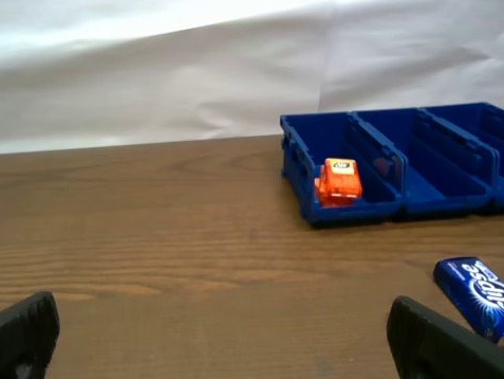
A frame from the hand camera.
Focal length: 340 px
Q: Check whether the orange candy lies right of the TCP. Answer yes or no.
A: Yes
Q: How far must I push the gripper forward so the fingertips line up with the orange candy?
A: 29.2 cm
